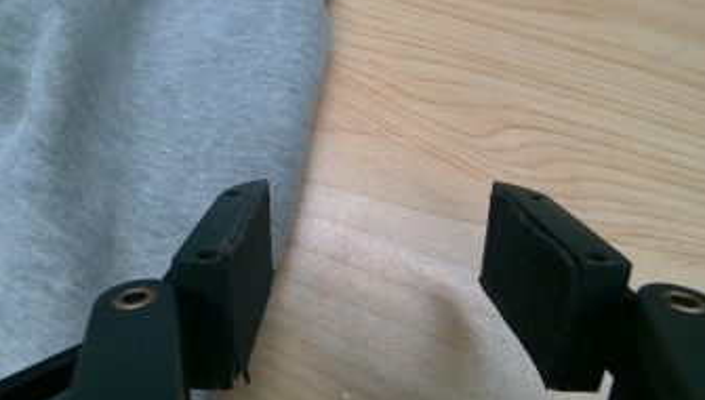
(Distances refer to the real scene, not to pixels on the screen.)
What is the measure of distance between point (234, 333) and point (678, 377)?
59mm

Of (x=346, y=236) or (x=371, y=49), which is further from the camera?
(x=371, y=49)

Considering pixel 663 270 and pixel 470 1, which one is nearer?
pixel 663 270

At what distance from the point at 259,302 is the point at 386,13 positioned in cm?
13.3

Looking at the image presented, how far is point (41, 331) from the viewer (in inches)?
3.81

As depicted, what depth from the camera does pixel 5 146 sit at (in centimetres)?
12.3

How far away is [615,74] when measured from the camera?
16.5cm

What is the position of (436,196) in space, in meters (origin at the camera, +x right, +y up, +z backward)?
(0.025, 0.001, -0.136)

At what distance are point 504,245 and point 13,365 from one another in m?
0.097

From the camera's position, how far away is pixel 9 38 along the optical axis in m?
0.127

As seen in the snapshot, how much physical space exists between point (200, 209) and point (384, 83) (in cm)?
7.6

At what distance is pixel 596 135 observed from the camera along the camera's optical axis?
0.151 metres

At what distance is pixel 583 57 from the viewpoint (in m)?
0.169

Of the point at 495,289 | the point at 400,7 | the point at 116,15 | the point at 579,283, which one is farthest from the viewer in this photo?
the point at 400,7

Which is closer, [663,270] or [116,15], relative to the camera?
[663,270]

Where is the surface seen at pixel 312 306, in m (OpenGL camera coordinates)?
(-0.010, -0.027, -0.118)

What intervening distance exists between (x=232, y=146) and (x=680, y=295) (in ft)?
0.363

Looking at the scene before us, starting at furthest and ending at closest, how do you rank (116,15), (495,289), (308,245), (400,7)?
(400,7) → (116,15) → (308,245) → (495,289)

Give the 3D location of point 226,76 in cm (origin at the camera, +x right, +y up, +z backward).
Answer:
(-4.0, 3.9, -14.5)

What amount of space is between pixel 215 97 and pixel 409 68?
2.67 inches

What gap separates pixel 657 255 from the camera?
0.129 meters

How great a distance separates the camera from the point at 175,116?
0.143 m

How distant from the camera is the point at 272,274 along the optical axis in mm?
101
